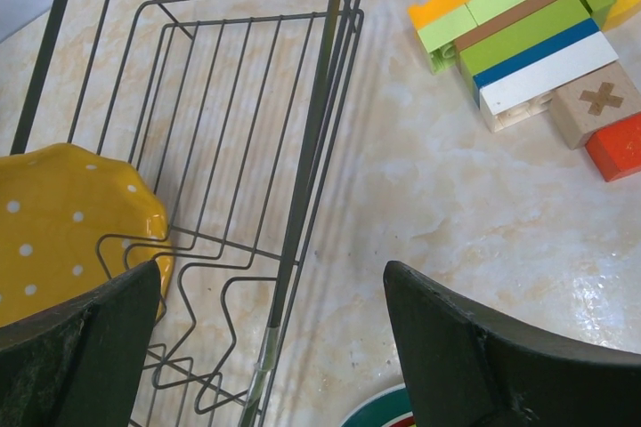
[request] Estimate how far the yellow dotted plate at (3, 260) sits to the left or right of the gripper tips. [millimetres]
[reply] left: 182 mm
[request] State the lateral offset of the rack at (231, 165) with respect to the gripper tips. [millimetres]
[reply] left: 42 mm
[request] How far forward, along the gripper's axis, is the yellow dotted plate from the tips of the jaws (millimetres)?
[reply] 61 mm
